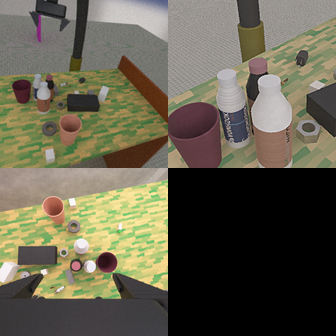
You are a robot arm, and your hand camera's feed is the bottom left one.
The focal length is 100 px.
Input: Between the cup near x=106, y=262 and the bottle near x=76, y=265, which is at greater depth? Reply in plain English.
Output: The cup is more distant.
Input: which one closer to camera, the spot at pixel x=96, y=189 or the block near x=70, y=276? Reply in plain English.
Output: The block near x=70, y=276, it seems.
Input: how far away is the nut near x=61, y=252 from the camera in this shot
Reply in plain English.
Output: 46 cm.
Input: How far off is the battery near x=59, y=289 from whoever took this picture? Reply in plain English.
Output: Depth: 45 cm.
